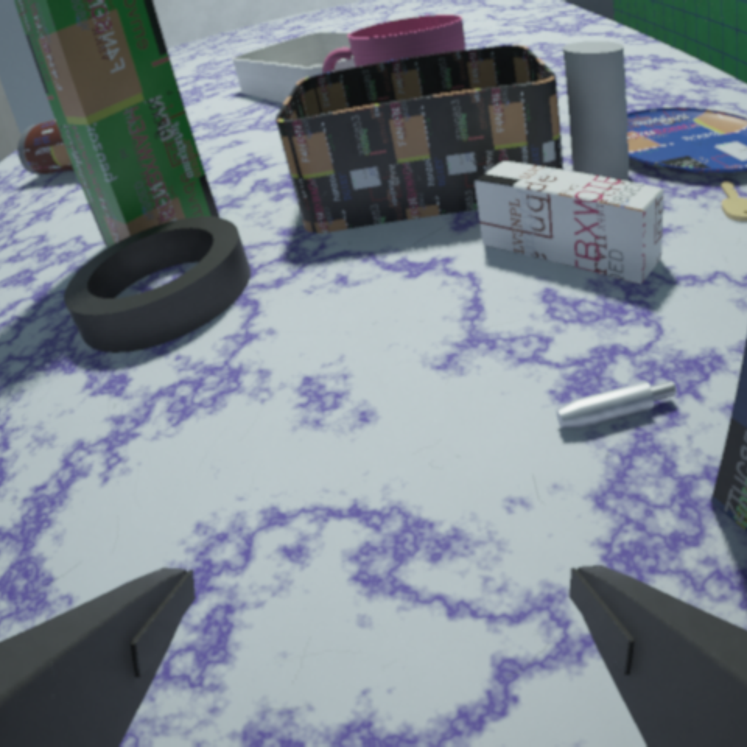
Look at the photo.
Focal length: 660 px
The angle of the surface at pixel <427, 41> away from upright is 1°.
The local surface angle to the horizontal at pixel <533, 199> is 90°.
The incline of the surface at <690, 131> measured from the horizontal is 0°.
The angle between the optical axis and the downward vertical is 53°.
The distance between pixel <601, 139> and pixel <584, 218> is 3.9 inches.
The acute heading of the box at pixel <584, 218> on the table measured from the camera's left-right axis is 42°.
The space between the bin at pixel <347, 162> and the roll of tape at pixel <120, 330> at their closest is 1.7 inches.
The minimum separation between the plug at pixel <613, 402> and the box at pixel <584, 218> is 3.0 inches.
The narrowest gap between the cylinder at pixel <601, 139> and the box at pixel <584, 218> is 2.5 inches.
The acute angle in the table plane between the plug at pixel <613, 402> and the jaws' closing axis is 8°.
